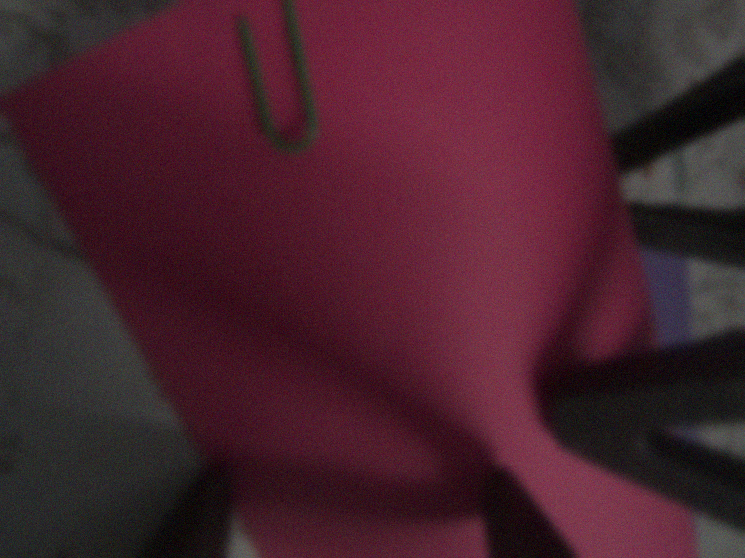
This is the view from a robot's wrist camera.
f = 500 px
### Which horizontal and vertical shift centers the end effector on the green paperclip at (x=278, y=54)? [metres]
0.012 metres left, 0.073 metres up

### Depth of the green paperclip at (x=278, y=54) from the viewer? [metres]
0.080 metres

